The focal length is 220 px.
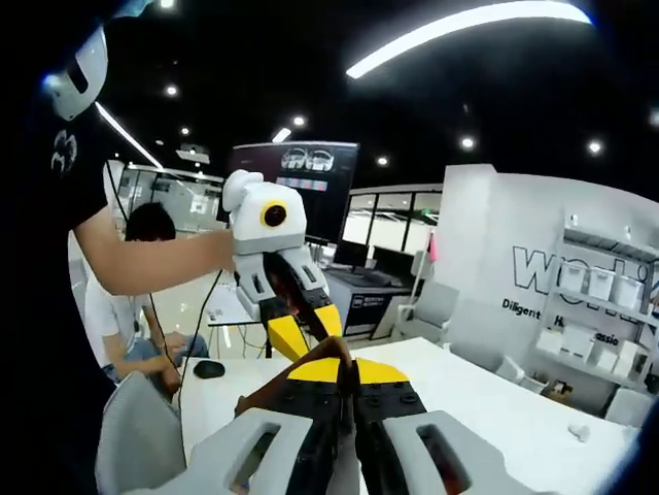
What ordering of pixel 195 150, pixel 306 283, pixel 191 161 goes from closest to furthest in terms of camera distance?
pixel 306 283, pixel 195 150, pixel 191 161

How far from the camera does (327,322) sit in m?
0.173

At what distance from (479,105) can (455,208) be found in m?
1.396

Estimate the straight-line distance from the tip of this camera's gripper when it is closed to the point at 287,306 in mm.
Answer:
73

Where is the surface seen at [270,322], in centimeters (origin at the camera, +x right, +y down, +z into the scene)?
(-5.6, 5.0, 15.8)

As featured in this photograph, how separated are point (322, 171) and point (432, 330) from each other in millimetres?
2218

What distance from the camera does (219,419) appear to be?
1.136 feet

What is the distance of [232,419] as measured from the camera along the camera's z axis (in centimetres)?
36.3

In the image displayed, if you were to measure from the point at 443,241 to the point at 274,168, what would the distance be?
8.043 ft

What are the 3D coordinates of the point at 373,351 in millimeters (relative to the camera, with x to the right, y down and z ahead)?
(142, 423, 918)

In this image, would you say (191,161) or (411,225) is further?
(191,161)

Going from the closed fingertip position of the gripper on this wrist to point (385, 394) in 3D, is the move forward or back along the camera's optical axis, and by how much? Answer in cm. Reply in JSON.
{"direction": "back", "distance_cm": 5.7}

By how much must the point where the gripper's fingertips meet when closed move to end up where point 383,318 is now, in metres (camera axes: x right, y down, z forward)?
(0.507, 0.697, 2.488)

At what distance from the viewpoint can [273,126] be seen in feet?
10.237

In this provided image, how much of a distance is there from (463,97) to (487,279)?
2186 millimetres

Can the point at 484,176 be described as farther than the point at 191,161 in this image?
No

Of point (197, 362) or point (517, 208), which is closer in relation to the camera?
point (197, 362)

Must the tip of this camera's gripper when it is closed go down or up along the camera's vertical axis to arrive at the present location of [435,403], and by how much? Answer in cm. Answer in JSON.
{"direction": "down", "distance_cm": 43.7}

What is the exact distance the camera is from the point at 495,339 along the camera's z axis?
1202 mm

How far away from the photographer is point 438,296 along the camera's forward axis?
2.403 metres

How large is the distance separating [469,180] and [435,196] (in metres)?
1.210

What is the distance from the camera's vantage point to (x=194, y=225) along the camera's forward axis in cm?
483.5

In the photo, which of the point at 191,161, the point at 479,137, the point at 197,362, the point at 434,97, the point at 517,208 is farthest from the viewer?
the point at 191,161

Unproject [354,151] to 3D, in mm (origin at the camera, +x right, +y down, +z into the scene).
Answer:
(41, -344, 643)

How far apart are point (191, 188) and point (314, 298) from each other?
638.8cm

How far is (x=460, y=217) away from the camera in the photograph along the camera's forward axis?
245.1 centimetres

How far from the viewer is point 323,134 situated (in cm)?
328.3
